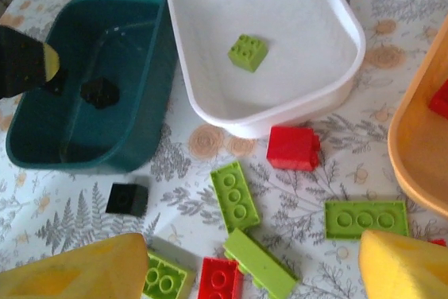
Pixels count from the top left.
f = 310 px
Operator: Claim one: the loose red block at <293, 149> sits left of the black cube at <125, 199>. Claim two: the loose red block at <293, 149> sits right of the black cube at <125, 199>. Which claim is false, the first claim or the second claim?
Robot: The first claim.
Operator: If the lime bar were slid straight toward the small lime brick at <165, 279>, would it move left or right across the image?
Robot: Left.
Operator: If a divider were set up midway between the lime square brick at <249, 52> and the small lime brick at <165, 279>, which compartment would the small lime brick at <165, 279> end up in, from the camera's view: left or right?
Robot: Left.
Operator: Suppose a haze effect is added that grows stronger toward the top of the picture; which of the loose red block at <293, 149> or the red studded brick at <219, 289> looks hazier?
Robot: The loose red block.
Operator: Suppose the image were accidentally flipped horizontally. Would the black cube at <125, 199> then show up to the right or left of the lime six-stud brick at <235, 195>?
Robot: Right.
